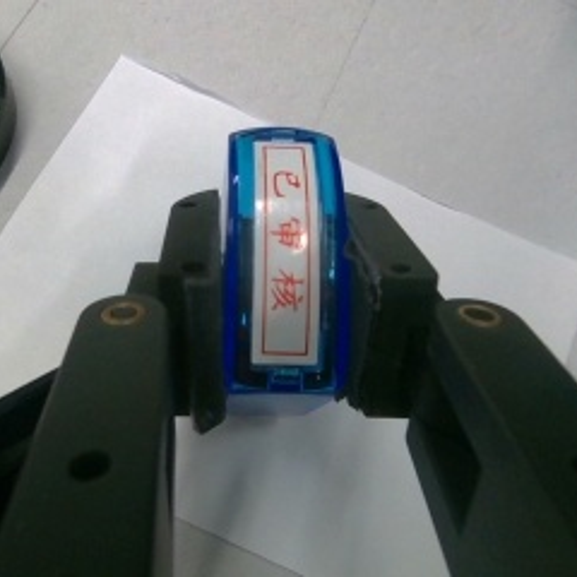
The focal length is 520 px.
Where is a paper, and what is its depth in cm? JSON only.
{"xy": [296, 484], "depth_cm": 12.4}
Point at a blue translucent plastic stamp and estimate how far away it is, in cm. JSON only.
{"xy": [284, 268], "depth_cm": 9.5}
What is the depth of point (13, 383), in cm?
12.3
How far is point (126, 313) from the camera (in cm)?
8.0
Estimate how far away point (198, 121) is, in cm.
14.9
